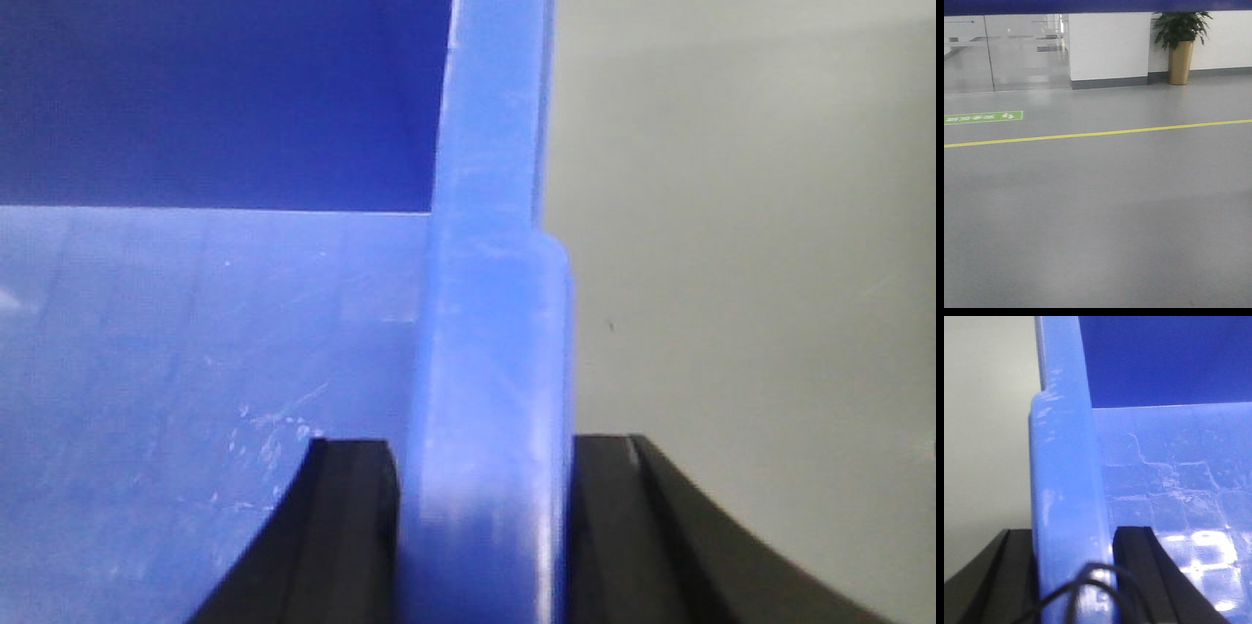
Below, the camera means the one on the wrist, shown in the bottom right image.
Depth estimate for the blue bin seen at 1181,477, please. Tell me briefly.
From the lens, the blue bin seen at 1181,477 is about 299 mm away.

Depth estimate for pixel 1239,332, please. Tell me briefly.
From the lens, pixel 1239,332 is about 232 mm away.

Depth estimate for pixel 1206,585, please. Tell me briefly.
From the lens, pixel 1206,585 is about 272 mm away.

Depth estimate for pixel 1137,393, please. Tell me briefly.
From the lens, pixel 1137,393 is about 288 mm away.

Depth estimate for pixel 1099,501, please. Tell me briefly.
From the lens, pixel 1099,501 is about 90 mm away.

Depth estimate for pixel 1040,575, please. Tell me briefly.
From the lens, pixel 1040,575 is about 84 mm away.

